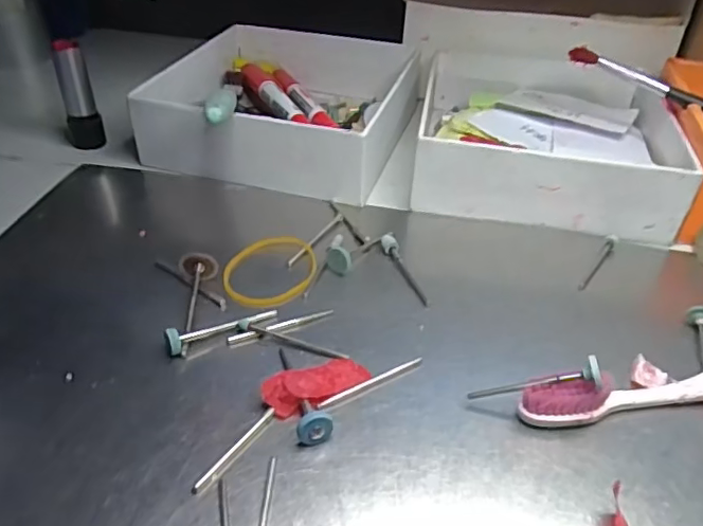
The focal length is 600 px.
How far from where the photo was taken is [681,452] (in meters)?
0.197

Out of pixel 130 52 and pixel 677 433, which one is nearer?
pixel 677 433

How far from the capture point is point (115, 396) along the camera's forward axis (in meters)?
0.210

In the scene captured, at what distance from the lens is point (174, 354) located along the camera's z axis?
22.0 centimetres

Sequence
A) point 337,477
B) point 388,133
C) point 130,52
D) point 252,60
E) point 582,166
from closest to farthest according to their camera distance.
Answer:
1. point 337,477
2. point 582,166
3. point 388,133
4. point 252,60
5. point 130,52

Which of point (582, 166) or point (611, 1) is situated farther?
point (611, 1)

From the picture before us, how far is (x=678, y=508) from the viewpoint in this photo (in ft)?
0.595

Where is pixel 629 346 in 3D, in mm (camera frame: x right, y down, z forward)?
(139, 42, 300)

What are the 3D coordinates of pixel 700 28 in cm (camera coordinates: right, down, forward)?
(20.7, -14.0, 35.6)

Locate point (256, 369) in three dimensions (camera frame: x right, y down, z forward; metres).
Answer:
(-0.035, 0.039, 0.220)

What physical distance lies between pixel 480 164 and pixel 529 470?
0.150m

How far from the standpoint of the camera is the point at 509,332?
11.66 inches

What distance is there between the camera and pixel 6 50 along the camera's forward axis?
44.6 cm

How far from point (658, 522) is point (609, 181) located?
0.156 m

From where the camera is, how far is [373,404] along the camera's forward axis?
209mm

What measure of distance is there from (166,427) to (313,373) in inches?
2.05

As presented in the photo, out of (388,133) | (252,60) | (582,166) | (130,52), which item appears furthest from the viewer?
(130,52)

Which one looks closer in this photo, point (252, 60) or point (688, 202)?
point (688, 202)

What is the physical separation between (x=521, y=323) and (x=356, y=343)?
0.105 m

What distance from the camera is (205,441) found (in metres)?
0.196

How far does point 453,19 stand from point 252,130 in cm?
16.8

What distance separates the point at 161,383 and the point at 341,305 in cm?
7.7

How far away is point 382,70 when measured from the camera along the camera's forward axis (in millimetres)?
423
